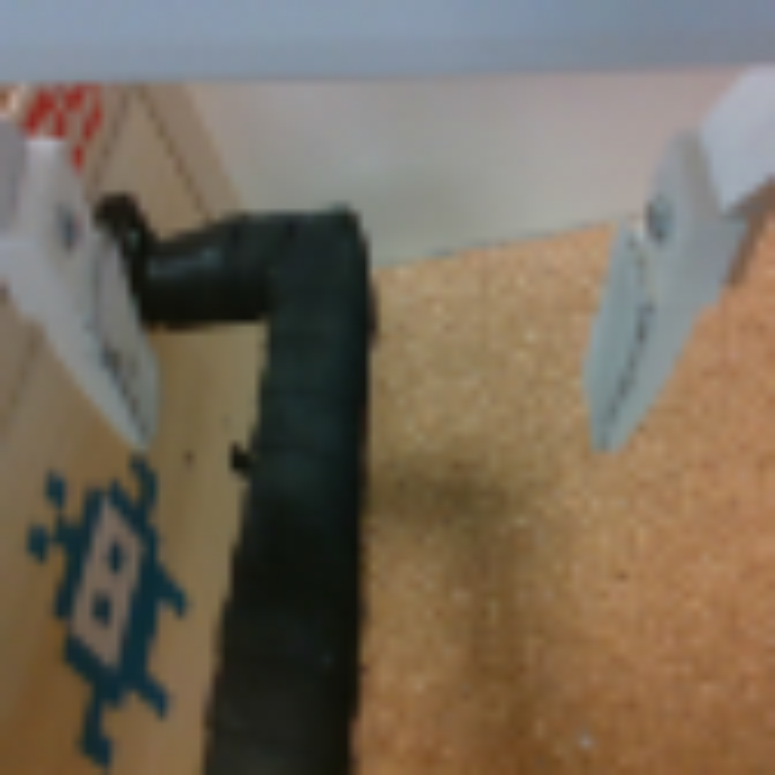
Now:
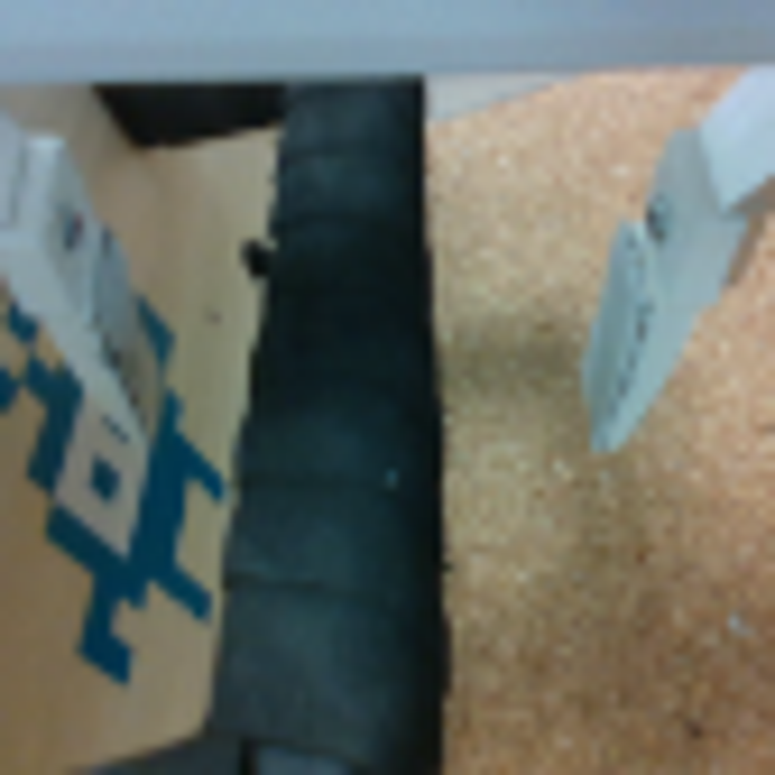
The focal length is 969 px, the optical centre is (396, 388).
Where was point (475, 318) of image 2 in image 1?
[402, 451]
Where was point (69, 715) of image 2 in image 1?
out of view
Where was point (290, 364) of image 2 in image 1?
[263, 571]
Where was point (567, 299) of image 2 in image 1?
[478, 446]
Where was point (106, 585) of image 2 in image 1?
[99, 693]
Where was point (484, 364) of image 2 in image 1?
[406, 494]
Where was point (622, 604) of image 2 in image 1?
[497, 714]
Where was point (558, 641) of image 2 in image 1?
[443, 741]
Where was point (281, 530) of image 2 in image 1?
[251, 699]
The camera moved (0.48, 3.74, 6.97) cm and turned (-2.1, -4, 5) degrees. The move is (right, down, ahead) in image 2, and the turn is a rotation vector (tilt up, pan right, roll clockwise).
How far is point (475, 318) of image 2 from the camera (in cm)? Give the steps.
Same point in image 1: (402, 451)
Lens distortion: small
Corrected for the turn = (402, 451) rotated by (2.1, 4, -5) degrees = (474, 412)
Disparity in y = 412 - 318 = 94 px
Pixels from centre = 412 - 388 = 24 px
Depth = (focal length * move down - pixels from centre * move ahead) / disparity = (969 * 3.74 - 24 * 6.97) / 94 = (3624.06 - 167.28) / 94 = 3456.78 / 94 = 36.8 cm
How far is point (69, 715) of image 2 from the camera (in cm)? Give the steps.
Same point in image 1: out of view, so can't triangulate
Depth: about 17.9 cm
